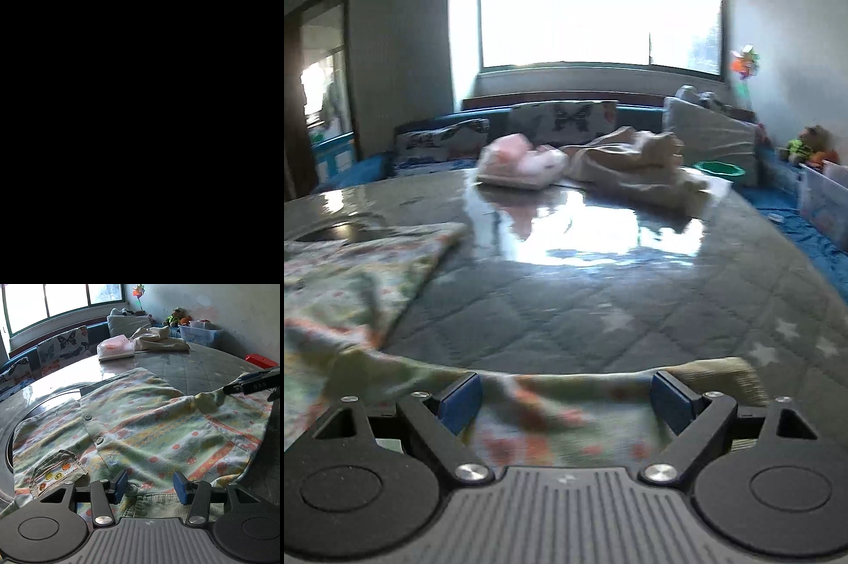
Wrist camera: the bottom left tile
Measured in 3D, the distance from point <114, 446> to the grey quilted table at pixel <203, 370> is 31.2 centimetres.
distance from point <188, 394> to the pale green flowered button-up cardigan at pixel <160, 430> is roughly 11.8 centimetres
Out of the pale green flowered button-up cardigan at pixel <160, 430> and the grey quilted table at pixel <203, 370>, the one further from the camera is the grey quilted table.
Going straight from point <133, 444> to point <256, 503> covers 16.4 centimetres.
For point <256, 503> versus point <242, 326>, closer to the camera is point <256, 503>.
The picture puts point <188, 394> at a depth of 29.4 centimetres.
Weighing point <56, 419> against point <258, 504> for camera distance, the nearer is point <258, 504>.
